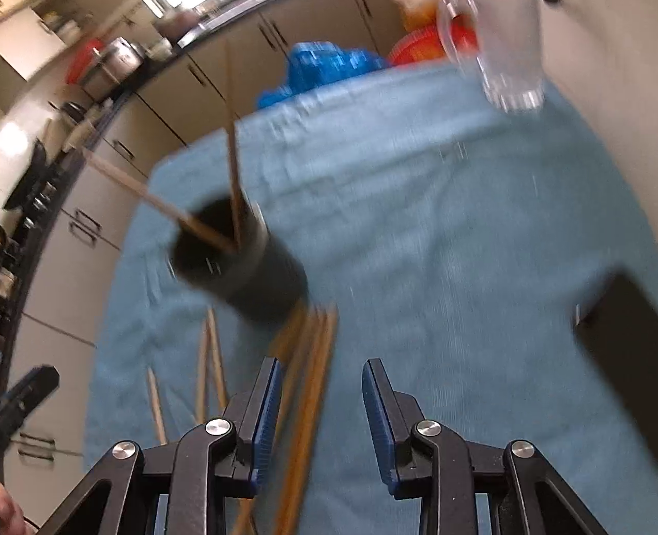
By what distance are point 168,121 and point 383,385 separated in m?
1.72

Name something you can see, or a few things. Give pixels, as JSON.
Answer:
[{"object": "black phone", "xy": [640, 367]}]

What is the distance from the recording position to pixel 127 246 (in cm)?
46.0

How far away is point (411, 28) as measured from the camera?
32.54 inches

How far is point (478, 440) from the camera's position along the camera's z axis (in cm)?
17.8

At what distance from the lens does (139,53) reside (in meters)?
1.15

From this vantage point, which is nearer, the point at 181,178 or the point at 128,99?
the point at 181,178

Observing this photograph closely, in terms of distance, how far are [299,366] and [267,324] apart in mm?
53

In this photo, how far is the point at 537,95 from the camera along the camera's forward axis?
0.913 feet

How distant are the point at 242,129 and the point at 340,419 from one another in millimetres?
457

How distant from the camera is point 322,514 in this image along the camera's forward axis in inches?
7.36

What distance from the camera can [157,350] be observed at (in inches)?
12.74

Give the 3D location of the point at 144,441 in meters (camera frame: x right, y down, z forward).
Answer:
(-0.206, 0.191, 0.272)

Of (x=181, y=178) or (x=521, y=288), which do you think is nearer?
(x=521, y=288)

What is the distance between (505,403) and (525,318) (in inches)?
2.55

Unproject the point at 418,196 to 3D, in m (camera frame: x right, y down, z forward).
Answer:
(0.085, -0.068, 0.290)

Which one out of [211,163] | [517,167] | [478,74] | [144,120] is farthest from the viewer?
[144,120]

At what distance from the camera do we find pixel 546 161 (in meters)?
0.25
